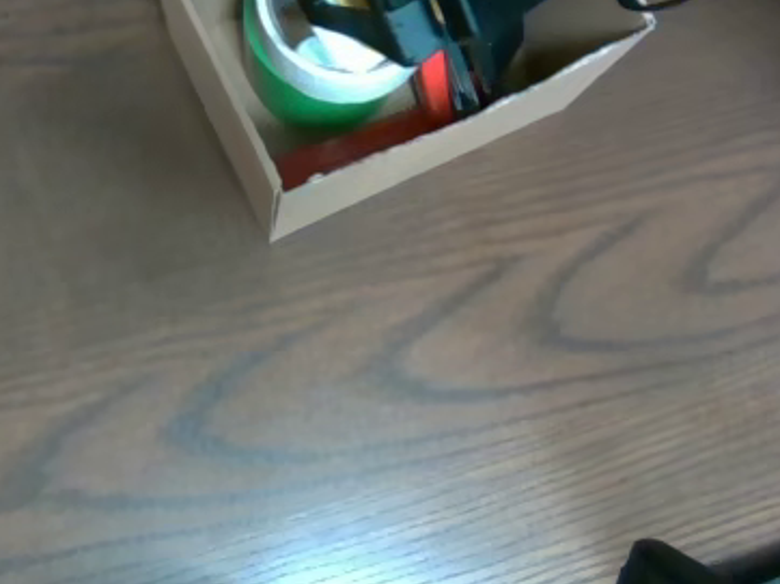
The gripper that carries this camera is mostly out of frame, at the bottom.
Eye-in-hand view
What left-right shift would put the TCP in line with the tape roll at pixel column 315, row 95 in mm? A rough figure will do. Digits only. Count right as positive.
13

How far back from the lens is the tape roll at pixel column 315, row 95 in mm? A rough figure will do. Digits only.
342

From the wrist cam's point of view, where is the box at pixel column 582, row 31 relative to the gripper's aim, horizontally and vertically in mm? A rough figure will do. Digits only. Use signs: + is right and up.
150, 52

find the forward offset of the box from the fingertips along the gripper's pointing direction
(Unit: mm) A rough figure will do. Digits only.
317

